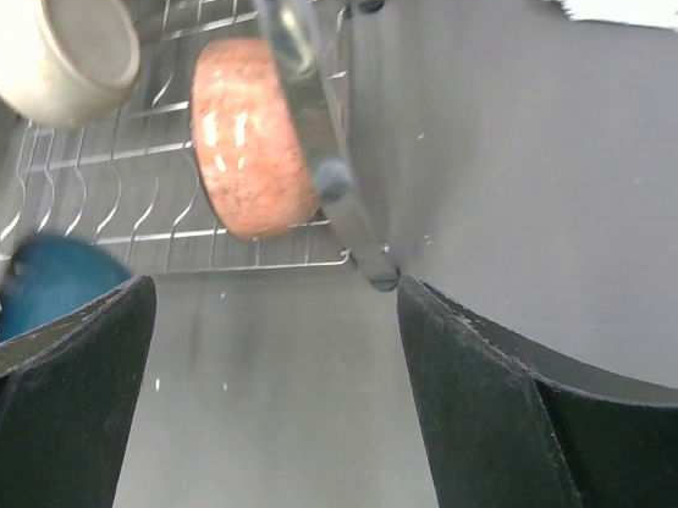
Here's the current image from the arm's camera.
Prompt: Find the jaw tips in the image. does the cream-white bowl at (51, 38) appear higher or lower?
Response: higher

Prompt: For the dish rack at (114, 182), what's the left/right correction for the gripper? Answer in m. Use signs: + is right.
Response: -0.169

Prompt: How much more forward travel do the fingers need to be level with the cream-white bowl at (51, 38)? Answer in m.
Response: 0.245

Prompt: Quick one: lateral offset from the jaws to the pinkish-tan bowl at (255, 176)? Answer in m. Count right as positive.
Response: -0.012

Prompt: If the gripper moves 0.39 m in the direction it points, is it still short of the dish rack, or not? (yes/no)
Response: no

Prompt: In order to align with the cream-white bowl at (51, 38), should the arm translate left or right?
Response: left

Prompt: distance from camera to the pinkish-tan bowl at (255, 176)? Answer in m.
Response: 0.255

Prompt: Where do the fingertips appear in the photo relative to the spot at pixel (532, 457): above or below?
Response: above

